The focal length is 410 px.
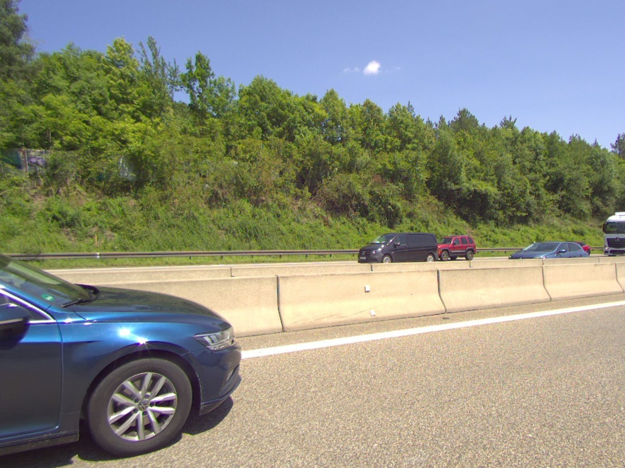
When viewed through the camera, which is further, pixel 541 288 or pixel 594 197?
pixel 594 197

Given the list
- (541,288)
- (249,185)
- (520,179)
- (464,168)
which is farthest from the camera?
(520,179)

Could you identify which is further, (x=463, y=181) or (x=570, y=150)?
(x=570, y=150)

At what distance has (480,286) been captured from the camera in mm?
8833

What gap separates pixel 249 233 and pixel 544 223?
44070 mm

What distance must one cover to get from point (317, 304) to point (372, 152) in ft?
152

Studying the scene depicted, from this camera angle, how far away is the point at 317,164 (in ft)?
141

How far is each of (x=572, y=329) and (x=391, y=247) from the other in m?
15.6

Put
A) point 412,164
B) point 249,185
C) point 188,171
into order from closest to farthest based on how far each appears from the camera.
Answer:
1. point 188,171
2. point 249,185
3. point 412,164

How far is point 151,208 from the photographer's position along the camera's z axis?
3219cm

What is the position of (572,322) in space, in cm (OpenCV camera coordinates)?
(457, 149, 715)

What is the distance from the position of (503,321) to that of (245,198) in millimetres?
32688

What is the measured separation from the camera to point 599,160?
6697 cm

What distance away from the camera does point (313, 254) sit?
28.9 meters

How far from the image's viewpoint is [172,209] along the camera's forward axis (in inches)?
1299

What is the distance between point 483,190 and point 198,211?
3256 cm

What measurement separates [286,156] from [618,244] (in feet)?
101

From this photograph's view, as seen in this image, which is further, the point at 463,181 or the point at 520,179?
the point at 520,179

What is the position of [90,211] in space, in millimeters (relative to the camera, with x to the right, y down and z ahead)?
(-15649, -1536, 29712)

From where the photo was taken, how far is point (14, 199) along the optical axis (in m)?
27.8

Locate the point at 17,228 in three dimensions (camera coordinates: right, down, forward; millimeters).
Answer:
(-18472, -313, 26425)

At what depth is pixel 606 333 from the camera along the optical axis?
6.25 meters

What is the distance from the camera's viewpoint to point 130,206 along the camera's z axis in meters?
32.0
